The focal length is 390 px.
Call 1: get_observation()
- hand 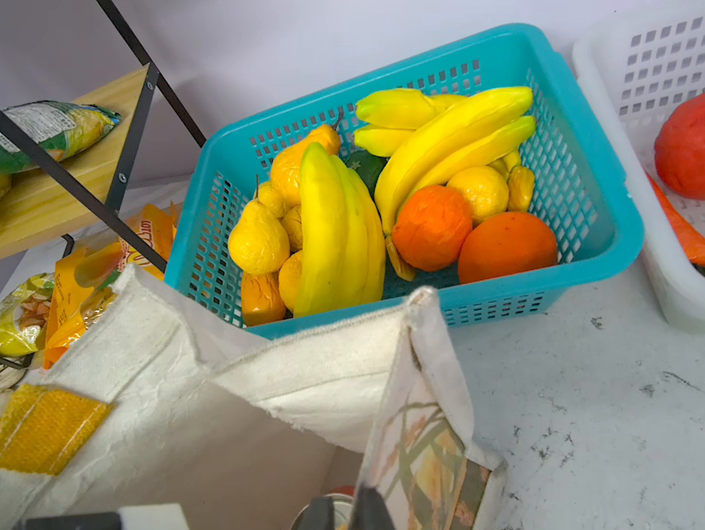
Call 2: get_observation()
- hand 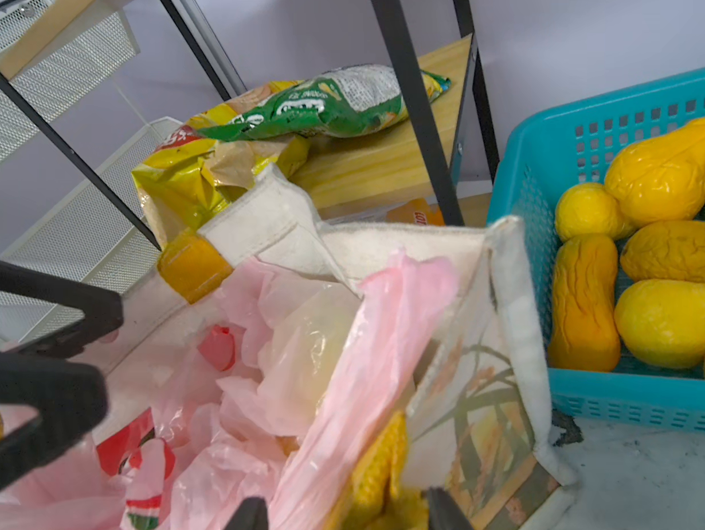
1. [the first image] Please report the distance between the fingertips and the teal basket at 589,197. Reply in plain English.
The gap is 257 mm.
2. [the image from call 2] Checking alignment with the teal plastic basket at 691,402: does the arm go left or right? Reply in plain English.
My answer: right.
